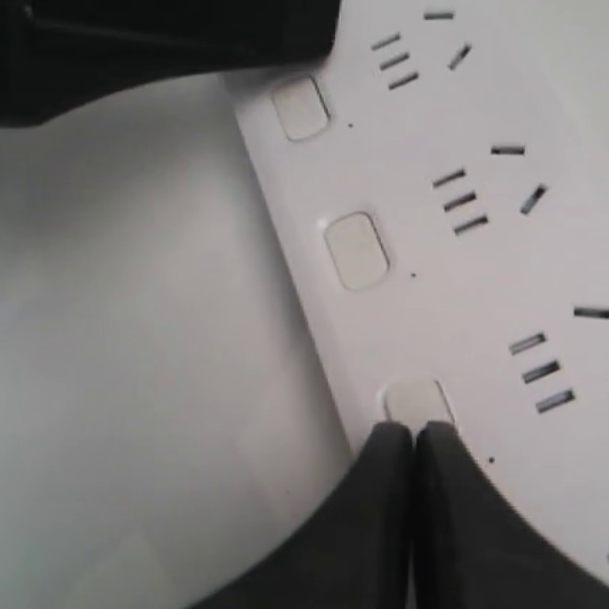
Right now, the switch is 28 mm from the gripper tips.
